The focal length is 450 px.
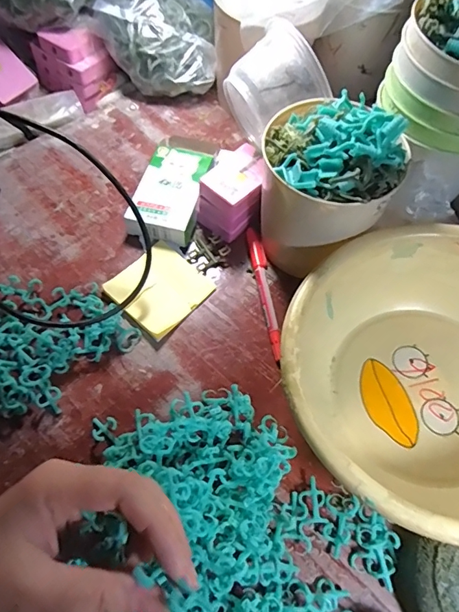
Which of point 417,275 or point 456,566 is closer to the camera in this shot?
point 456,566

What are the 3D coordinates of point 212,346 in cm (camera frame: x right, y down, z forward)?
(-1.5, 3.6, 39.4)

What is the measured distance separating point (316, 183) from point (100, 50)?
0.35 metres

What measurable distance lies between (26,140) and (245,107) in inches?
10.11

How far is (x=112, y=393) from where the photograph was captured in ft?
1.21

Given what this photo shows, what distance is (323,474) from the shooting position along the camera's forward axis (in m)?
0.35

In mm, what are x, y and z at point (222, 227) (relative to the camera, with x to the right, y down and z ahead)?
(-6, -74, 419)

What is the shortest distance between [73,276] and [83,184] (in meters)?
0.12

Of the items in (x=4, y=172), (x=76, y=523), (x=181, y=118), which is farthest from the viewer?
(x=181, y=118)

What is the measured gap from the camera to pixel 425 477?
0.34 metres

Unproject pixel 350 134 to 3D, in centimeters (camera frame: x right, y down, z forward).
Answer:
(9.0, -12.7, 33.2)

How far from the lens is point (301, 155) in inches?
13.27

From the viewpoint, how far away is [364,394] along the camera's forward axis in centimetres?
37.4

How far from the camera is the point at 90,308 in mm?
388

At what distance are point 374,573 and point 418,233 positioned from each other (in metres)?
0.26

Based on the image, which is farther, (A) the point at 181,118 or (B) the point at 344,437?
(A) the point at 181,118

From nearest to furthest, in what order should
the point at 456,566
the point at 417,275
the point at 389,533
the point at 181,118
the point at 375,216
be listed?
the point at 456,566 < the point at 389,533 < the point at 375,216 < the point at 417,275 < the point at 181,118

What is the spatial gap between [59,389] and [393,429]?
0.27 metres

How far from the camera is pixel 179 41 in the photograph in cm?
49.1

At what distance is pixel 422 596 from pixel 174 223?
1.143ft

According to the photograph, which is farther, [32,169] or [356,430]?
[32,169]

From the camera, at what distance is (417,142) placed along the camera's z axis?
35.6 centimetres

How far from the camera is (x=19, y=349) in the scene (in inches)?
14.61
